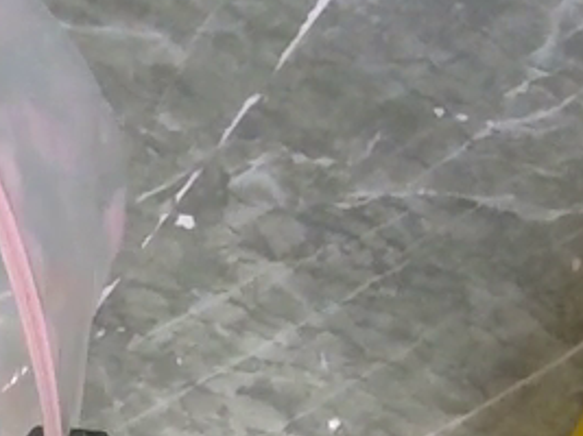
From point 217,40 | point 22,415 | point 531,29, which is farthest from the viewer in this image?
point 531,29

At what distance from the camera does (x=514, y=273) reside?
45.1cm

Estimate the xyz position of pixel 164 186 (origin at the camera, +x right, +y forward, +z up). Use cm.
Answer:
(-5.5, 41.1, 1.4)

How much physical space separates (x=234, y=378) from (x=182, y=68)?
136mm

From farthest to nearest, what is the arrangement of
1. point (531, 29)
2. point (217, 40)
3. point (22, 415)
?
point (531, 29) → point (217, 40) → point (22, 415)

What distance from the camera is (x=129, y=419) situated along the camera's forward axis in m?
0.402

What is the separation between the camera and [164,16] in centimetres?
41.4

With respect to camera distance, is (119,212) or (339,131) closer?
(119,212)

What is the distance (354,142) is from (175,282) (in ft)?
0.326

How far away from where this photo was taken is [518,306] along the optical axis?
0.451 m

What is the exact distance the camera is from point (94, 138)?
0.402m

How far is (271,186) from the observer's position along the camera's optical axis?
423 millimetres

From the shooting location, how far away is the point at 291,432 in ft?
1.381

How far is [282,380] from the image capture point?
42.1cm

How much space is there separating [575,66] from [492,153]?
5.4cm

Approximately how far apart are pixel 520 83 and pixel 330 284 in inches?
4.83

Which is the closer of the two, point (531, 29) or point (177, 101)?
point (177, 101)

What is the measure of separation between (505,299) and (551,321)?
0.95 inches

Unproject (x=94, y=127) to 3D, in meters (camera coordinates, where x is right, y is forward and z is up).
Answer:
(-0.084, 0.402, 0.039)

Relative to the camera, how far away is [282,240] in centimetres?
42.3

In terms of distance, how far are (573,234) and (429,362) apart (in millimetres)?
87

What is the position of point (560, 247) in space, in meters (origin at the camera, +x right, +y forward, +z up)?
(0.117, 0.457, -0.015)

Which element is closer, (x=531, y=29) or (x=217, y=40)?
(x=217, y=40)
